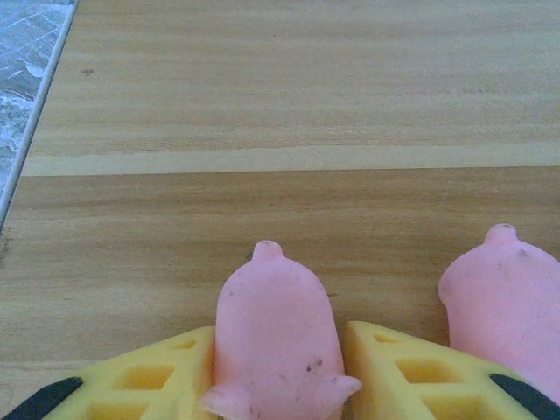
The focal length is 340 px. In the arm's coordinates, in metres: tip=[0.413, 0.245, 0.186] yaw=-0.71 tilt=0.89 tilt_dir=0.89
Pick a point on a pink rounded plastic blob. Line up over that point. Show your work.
Pink rounded plastic blob: pixel (274, 297)
Where the gripper would land: (285, 339)
Error right in the picture ≈ -0.002 m
Error up in the picture ≈ 0.007 m
Picture right, in the arm's axes = (cos(yaw), sin(yaw)) = (cos(-0.71), sin(-0.71)) = (0.758, -0.652)
Picture up, in the arm's axes = (-sin(yaw), cos(yaw)) = (0.652, 0.758)
Move = error right * picture right + error up * picture up = -0.002 * (0.758, -0.652) + 0.007 * (0.652, 0.758) = (0.003, 0.007) m
New position = tip + move = (0.413, 0.245) + (0.003, 0.007) = (0.416, 0.252) m
Distance to move = sqrt(0.003^2 + 0.007^2) = 0.008 m
Lined up before moving (within 0.02 m)? 0.008 < 0.02, so yes
